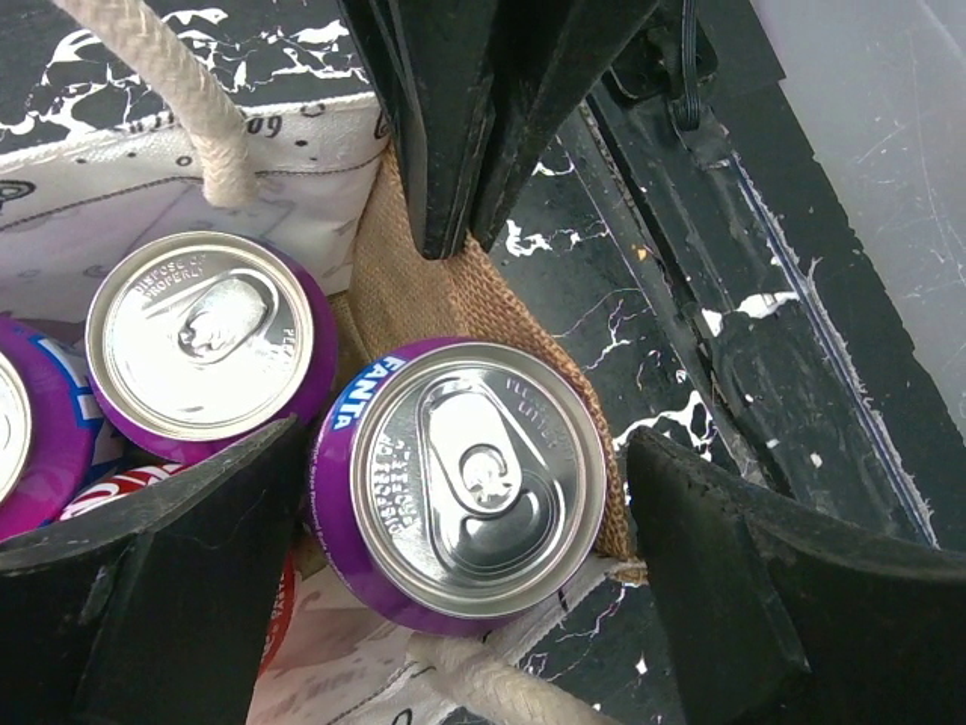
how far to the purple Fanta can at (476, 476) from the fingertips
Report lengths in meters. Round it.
about 0.04 meters

